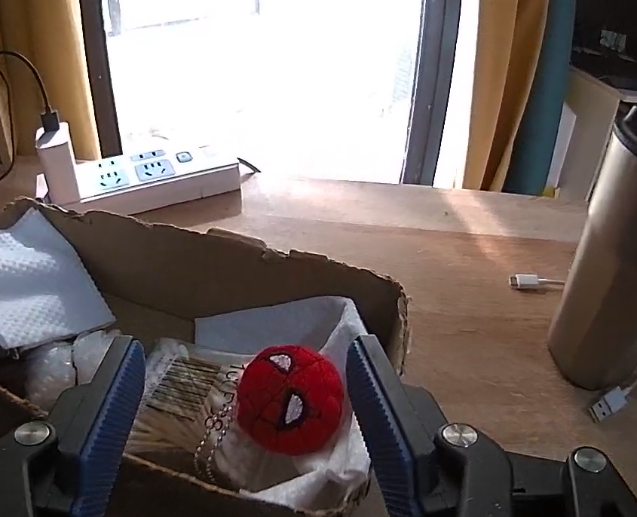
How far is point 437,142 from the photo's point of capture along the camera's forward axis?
1.248 meters

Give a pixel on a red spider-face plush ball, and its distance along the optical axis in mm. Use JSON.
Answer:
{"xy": [291, 398], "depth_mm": 184}

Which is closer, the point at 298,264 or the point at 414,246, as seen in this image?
the point at 298,264

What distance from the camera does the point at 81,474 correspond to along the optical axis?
0.066 meters

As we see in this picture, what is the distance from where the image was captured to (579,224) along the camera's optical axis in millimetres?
403

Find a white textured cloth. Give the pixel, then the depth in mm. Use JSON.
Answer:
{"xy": [18, 288], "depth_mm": 224}

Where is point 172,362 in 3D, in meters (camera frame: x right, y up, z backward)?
(-0.073, -0.054, -0.223)

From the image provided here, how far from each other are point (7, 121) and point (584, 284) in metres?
0.548

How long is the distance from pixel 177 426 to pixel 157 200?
240 millimetres

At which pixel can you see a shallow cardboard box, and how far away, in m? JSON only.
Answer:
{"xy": [251, 258], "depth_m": 0.246}

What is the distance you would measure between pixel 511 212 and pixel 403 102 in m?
0.938

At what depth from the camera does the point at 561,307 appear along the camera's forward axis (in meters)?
0.272

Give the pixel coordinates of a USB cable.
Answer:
(538, 282)

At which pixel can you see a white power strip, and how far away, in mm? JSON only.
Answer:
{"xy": [153, 172], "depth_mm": 385}

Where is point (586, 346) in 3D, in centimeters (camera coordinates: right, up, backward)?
(16.3, -5.5, -24.4)

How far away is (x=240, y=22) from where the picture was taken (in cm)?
107.1

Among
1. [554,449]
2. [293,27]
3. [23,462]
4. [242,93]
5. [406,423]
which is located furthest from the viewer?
[242,93]

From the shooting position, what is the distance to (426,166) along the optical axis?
4.282 feet

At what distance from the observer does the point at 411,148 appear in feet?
4.226

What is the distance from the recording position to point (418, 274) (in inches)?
13.47

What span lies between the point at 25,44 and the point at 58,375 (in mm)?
444

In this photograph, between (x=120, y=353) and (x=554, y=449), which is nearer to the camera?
(x=120, y=353)
